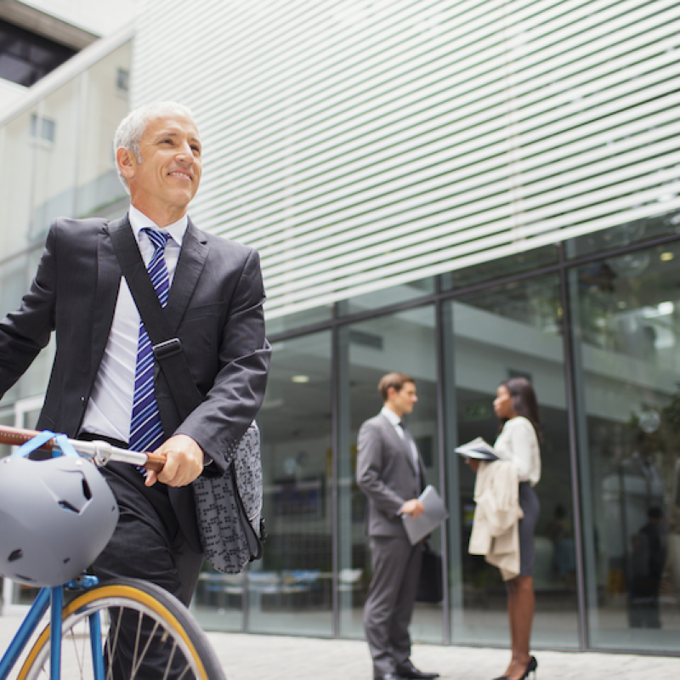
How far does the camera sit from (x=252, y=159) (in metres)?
8.91

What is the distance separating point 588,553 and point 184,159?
214 inches

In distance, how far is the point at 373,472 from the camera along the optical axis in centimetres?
521

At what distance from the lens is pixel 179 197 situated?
208 cm

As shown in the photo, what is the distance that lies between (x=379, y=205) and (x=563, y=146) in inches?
75.0

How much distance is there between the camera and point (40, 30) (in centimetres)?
1494

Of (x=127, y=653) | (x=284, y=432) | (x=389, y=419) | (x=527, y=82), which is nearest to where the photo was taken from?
(x=127, y=653)

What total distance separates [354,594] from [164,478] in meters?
6.84

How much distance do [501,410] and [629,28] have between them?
121 inches

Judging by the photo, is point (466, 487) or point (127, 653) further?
point (466, 487)

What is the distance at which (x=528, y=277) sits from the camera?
721 centimetres

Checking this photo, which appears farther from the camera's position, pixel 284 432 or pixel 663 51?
pixel 284 432

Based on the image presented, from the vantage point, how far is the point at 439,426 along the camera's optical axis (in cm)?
757

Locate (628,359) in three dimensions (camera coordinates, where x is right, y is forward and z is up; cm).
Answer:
(238, 656, -16)

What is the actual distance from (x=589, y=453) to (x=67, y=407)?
18.0 ft

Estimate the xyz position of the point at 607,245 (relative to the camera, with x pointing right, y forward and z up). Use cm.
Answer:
(227, 675, 80)

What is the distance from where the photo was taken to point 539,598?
260 inches

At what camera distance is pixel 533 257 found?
7188 mm

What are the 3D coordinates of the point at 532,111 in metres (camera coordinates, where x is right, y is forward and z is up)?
(1.57, 6.51, 1.87)

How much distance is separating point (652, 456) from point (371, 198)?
3.46 meters

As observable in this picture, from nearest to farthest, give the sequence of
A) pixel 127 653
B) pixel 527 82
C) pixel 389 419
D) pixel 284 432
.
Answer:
pixel 127 653
pixel 389 419
pixel 527 82
pixel 284 432

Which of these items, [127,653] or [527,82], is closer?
[127,653]

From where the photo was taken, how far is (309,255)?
8258mm
